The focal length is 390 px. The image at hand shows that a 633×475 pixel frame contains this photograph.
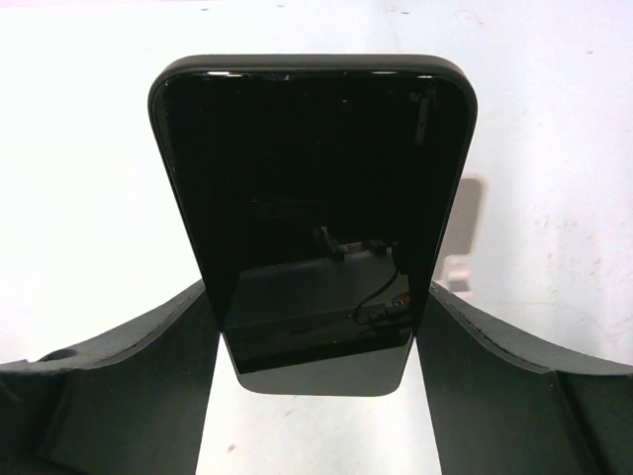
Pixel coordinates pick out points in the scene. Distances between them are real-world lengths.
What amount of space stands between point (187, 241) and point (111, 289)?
3.47 inches

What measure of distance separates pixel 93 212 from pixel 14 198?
0.335 feet

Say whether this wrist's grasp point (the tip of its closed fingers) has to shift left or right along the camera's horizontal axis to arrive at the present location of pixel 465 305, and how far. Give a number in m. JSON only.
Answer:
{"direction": "right", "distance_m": 0.042}

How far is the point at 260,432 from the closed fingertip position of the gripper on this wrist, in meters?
0.228

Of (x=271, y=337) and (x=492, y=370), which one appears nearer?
(x=492, y=370)

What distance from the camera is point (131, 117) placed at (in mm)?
413

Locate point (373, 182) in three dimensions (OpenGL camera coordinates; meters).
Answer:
(0.013, 0.014, -0.093)

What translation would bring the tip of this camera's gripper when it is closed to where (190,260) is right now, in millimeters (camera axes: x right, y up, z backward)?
(-122, -2, -215)

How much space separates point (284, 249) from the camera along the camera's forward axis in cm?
11.0

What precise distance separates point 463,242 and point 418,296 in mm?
142

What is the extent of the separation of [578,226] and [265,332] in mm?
294

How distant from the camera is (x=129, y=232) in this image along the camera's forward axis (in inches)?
15.04

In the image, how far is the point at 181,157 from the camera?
0.089 metres

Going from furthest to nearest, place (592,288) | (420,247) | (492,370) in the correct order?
(592,288)
(420,247)
(492,370)

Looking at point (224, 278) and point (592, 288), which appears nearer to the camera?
point (224, 278)

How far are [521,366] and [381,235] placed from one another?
0.159 feet

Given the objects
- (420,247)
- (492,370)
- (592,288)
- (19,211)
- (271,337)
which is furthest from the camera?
(19,211)

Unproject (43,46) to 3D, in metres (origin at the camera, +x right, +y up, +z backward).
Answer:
(-0.331, 0.232, -0.456)

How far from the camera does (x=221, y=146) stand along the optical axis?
0.087 metres

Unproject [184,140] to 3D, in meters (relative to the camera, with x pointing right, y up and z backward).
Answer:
(-0.030, 0.022, -0.086)

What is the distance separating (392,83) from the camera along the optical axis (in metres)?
0.077

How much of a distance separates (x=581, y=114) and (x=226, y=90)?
0.363 meters

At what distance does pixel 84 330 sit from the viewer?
0.367 meters

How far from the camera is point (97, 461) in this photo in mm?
69

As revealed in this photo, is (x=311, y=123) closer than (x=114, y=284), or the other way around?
(x=311, y=123)

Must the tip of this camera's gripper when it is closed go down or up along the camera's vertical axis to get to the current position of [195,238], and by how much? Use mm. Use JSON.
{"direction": "up", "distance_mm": 17}

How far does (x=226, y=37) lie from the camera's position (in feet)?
1.362
